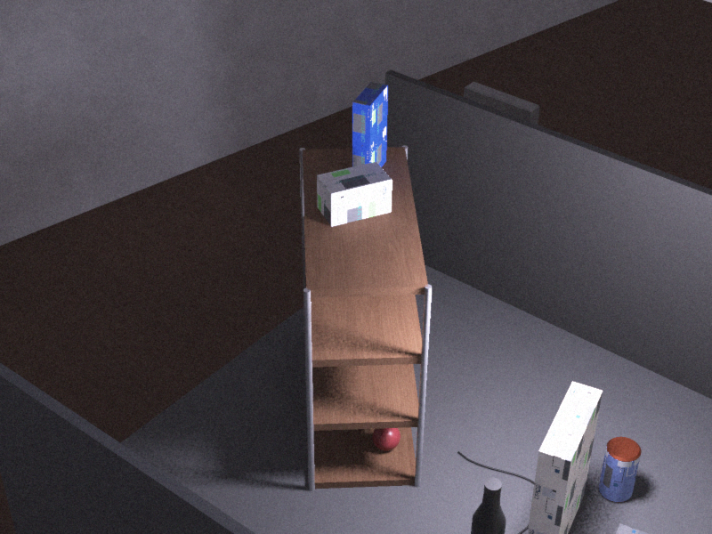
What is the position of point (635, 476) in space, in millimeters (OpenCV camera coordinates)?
(540, 406, 2271)

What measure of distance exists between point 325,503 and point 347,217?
568 millimetres

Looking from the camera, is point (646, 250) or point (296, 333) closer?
point (646, 250)

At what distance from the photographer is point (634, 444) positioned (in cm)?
225.8

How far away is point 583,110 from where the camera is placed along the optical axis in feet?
17.67

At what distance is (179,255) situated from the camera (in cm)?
447.0

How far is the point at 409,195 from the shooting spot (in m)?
2.26

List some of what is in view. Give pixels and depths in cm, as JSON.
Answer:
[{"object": "bottle", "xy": [489, 511], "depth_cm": 204.9}]

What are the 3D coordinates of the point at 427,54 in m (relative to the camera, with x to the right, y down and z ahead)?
(0.341, -1.009, 5.574)

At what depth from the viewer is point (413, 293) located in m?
2.04

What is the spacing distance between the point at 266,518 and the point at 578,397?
0.64 metres

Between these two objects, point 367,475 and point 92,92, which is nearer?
point 367,475

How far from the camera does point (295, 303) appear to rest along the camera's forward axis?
4.24m

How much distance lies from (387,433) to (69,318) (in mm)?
2119

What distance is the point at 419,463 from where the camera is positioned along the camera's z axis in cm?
228.8

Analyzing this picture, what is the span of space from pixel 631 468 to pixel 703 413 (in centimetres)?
34.5

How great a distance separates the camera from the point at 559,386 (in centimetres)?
256.7

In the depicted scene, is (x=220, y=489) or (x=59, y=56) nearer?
(x=220, y=489)
